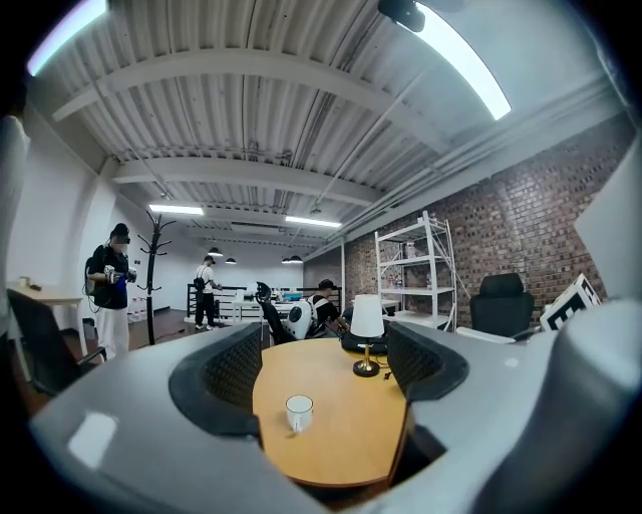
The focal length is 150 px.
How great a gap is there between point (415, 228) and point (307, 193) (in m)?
1.715

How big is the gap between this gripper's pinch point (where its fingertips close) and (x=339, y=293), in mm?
4544

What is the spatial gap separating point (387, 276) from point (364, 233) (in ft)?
4.341

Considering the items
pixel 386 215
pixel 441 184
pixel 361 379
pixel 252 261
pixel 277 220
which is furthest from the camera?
pixel 252 261

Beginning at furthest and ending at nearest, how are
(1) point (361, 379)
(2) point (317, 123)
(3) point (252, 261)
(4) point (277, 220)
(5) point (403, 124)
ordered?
(3) point (252, 261), (4) point (277, 220), (2) point (317, 123), (5) point (403, 124), (1) point (361, 379)

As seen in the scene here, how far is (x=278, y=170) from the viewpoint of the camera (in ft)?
6.917

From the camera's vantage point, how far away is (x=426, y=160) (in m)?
1.841

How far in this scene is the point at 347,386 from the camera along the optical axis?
48.9 centimetres

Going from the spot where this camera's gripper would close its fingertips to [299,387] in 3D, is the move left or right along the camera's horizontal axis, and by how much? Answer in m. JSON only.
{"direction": "left", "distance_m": 0.095}

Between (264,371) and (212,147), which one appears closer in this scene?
(264,371)

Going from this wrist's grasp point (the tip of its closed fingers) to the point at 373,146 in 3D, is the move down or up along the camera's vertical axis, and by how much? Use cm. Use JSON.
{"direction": "up", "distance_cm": 152.5}

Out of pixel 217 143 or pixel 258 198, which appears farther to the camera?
pixel 258 198

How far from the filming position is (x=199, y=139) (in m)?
1.393

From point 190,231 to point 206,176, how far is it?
3.738 m

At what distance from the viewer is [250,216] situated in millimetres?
3815

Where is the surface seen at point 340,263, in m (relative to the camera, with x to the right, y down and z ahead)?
(0.624, 0.318, 4.808)

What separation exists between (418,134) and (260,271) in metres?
5.070

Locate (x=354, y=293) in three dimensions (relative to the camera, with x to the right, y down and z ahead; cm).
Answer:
(90.3, 108.2, 394.7)

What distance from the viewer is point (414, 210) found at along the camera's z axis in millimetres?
2339

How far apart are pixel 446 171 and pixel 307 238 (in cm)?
419.0

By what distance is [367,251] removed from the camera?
140.80 inches

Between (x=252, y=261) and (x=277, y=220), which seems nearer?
(x=277, y=220)

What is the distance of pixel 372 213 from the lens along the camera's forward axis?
9.708 ft

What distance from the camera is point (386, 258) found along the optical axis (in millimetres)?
2963

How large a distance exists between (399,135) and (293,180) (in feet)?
5.322

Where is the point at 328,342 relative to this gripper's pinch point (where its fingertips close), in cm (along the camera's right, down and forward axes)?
(4.3, 56.9, 85.2)

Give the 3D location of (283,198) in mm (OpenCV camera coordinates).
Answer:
(-826, -1214, 3144)
